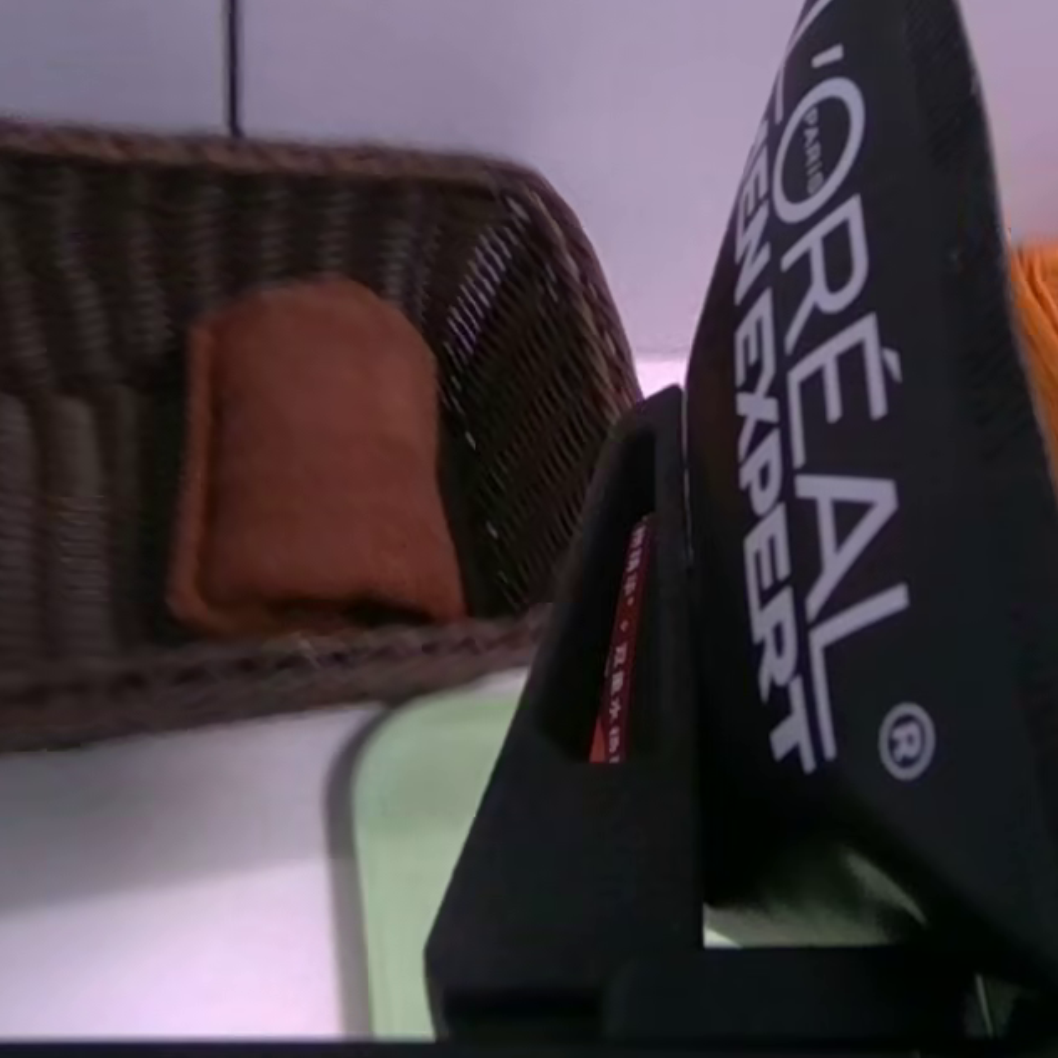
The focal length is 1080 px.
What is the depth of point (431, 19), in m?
0.345
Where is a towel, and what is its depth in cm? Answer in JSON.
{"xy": [313, 536], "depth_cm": 31.6}
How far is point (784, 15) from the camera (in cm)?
38.1
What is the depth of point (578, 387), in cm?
36.3
